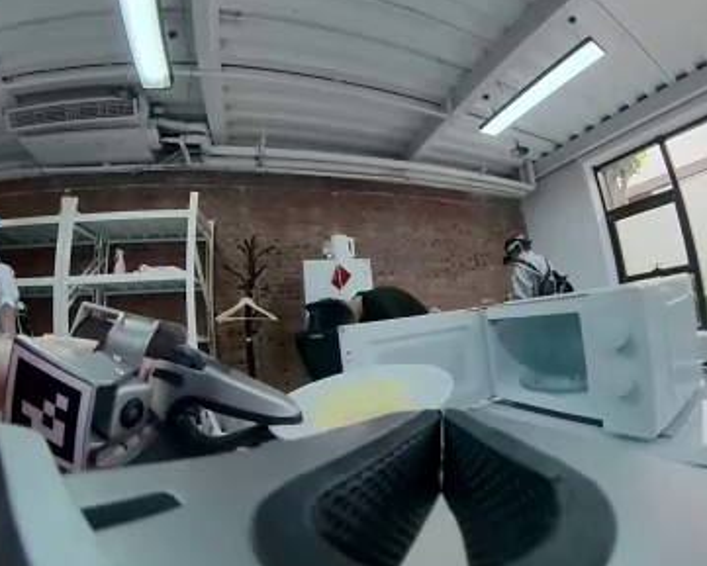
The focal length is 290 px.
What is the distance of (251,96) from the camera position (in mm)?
1905

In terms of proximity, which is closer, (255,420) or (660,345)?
(255,420)

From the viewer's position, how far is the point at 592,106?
173.8 centimetres

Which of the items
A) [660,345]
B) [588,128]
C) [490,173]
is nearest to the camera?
[660,345]

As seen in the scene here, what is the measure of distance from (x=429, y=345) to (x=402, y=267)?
2.026 meters

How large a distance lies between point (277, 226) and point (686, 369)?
247.0 centimetres

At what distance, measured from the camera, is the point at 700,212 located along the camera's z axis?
1.349 m

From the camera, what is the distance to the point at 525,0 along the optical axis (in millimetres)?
1047

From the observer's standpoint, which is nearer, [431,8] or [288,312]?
[431,8]

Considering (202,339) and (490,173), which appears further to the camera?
(490,173)

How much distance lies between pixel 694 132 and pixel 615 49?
1.180 metres

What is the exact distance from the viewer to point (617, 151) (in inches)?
76.19

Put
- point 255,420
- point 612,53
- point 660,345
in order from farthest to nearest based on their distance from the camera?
point 612,53
point 660,345
point 255,420

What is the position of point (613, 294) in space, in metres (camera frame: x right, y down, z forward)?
(0.344, 0.021, 0.297)

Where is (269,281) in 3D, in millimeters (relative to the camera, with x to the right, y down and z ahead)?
(-645, -12, 2336)

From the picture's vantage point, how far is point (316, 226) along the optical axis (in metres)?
2.449

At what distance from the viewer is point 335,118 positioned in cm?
217.1

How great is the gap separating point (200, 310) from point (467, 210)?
2.525 m

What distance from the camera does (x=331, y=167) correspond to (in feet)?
7.583

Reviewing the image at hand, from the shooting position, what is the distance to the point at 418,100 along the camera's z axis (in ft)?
6.429

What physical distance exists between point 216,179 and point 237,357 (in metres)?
1.358

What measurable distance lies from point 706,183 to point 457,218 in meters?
2.408

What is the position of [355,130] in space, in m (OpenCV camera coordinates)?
(-0.032, -1.257, 2.319)
